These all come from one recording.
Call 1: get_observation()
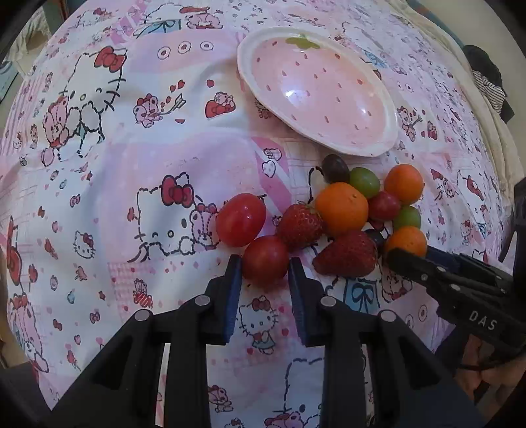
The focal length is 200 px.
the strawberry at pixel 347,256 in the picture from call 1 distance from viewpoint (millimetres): 123
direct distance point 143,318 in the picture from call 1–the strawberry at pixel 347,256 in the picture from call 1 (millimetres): 120
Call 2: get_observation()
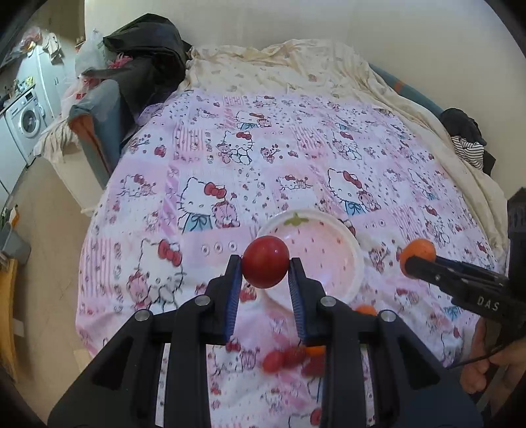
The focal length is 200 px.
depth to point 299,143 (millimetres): 525
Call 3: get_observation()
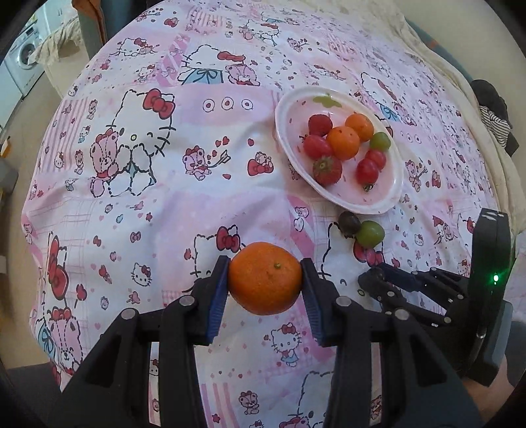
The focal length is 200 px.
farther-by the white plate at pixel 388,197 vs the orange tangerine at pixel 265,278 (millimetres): 129
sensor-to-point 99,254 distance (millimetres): 117
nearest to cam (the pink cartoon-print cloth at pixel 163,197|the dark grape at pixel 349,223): pink cartoon-print cloth
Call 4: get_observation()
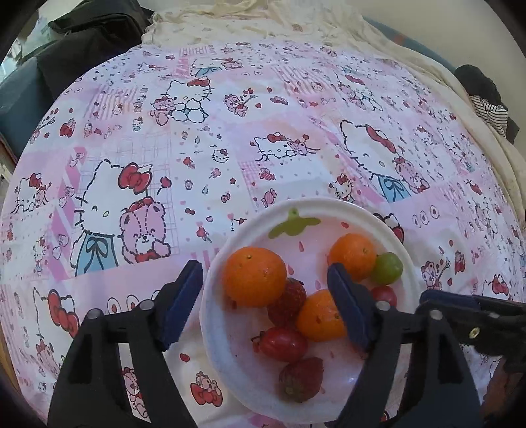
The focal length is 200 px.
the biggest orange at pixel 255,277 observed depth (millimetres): 121
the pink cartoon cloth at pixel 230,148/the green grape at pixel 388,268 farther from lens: pink cartoon cloth
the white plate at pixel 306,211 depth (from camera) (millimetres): 180
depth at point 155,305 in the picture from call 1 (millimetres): 111
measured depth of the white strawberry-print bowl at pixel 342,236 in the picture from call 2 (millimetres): 370
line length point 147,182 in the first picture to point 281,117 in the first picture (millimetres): 108
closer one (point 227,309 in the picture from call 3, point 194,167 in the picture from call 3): point 227,309 in the picture from call 3
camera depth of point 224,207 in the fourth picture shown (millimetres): 175
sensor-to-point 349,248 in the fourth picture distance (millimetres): 156
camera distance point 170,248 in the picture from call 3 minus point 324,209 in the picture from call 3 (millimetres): -60
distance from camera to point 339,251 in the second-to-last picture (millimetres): 202
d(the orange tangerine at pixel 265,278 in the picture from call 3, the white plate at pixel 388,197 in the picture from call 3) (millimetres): 210
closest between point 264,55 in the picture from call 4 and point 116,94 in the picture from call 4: point 116,94 in the picture from call 4
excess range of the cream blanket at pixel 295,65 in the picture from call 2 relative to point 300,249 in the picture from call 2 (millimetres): 666
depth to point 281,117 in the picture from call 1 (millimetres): 143
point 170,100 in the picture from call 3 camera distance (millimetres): 186
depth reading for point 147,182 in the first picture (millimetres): 115
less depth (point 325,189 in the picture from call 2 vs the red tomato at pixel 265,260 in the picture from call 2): red tomato at pixel 265,260 in the picture from call 2
